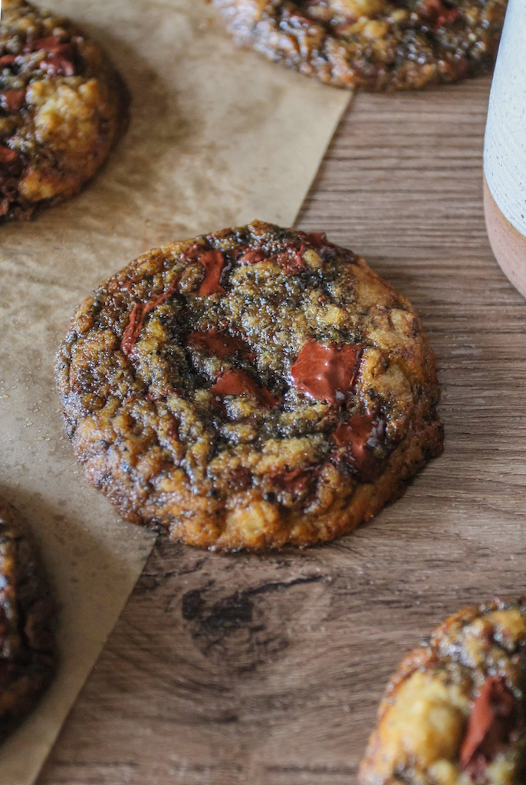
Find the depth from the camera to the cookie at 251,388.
The depth is 26.5 centimeters.

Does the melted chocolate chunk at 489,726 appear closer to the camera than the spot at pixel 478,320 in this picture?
Yes

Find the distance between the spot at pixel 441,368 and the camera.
29.0 centimeters from the camera.

